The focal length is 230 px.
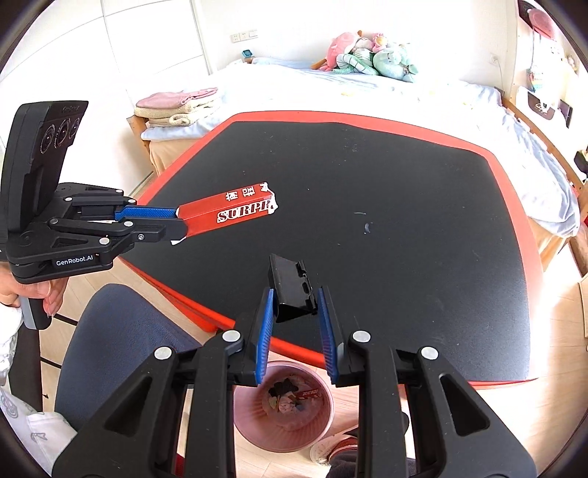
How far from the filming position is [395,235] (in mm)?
257

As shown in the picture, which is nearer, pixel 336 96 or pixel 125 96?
pixel 336 96

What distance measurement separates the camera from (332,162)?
1.190 feet

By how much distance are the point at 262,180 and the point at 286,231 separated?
0.118 metres

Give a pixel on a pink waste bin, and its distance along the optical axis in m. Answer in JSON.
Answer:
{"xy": [285, 404], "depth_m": 0.486}

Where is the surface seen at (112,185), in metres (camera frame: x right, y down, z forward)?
(-1.179, -0.346, 1.094)

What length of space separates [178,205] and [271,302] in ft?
1.034

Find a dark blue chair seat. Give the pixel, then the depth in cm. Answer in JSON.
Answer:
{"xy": [110, 338], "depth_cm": 18.7}

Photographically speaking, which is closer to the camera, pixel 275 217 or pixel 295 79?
pixel 275 217

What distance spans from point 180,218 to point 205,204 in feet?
0.076

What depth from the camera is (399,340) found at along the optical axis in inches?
7.18

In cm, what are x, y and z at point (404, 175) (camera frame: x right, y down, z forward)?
(17.8, -10.2, 32.5)

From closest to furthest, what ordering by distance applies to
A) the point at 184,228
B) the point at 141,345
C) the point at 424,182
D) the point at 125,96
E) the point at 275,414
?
the point at 184,228 < the point at 141,345 < the point at 424,182 < the point at 275,414 < the point at 125,96

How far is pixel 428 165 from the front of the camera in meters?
0.337

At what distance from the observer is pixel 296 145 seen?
0.413 m

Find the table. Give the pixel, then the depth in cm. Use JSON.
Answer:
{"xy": [404, 220], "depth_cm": 27.0}

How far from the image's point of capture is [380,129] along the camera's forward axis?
429 millimetres

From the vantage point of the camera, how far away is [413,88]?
2.800 feet

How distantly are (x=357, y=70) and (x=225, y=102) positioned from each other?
0.787m

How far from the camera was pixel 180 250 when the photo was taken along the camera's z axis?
285 mm
